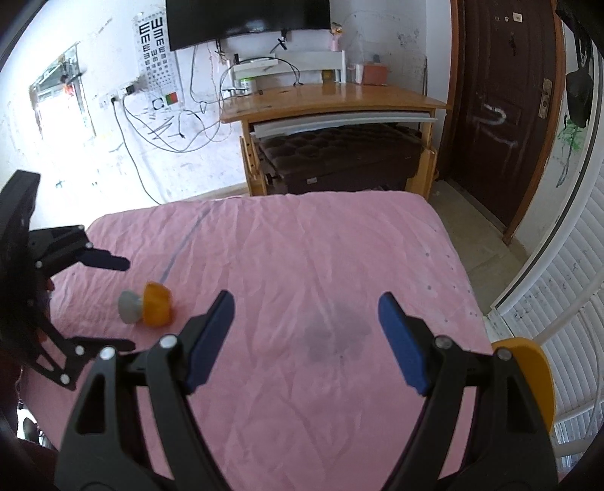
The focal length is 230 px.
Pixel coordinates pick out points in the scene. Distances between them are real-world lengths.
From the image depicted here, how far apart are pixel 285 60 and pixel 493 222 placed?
1.778 metres

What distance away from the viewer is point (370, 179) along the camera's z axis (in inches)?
44.69

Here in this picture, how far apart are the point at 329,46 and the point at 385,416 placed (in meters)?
1.686

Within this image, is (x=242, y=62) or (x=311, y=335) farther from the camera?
(x=242, y=62)

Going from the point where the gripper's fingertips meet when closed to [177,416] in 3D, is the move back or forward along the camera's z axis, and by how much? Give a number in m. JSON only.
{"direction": "back", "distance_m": 0.090}

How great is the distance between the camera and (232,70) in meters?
1.025

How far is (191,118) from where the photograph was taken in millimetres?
1187

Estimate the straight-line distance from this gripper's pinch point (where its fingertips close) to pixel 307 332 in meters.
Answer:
0.052

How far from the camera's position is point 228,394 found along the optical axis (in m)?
0.132

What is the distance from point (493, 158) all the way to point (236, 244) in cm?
173.5

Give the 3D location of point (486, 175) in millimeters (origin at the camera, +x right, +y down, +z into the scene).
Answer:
(1303, -453, 1261)

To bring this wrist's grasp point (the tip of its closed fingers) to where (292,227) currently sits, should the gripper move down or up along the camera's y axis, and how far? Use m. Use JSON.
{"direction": "up", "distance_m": 0.049}

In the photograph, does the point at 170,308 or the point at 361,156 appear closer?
the point at 170,308

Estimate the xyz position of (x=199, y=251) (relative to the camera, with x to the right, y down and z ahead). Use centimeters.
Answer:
(-11.7, 1.4, 23.7)

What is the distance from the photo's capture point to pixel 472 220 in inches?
52.95

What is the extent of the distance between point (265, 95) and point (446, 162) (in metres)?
1.495

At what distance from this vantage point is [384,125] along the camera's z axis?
1299mm

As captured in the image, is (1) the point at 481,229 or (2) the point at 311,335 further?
(1) the point at 481,229

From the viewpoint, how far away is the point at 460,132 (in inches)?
53.53

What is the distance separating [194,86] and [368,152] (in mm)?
1095

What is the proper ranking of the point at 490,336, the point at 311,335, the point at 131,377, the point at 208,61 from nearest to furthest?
the point at 131,377
the point at 311,335
the point at 490,336
the point at 208,61

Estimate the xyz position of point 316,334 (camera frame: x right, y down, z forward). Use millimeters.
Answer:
(8, 73, 166)

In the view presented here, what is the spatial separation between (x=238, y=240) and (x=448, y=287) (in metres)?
0.219

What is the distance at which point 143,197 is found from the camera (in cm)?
141.5

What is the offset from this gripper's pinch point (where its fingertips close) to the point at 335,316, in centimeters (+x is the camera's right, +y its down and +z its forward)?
(2.2, 2.5, 4.7)

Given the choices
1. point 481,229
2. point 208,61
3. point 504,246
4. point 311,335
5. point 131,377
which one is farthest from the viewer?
point 481,229

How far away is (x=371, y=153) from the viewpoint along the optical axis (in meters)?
1.033
